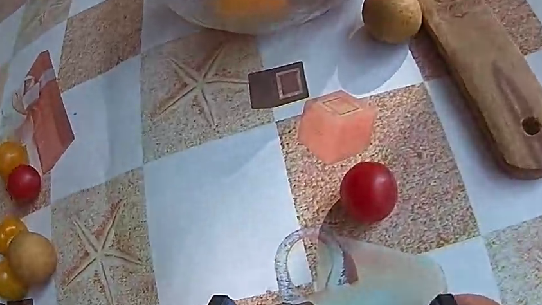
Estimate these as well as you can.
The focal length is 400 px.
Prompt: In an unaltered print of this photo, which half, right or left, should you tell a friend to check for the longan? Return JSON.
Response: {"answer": "right"}

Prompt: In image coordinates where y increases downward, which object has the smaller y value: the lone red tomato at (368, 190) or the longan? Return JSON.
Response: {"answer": "the longan"}

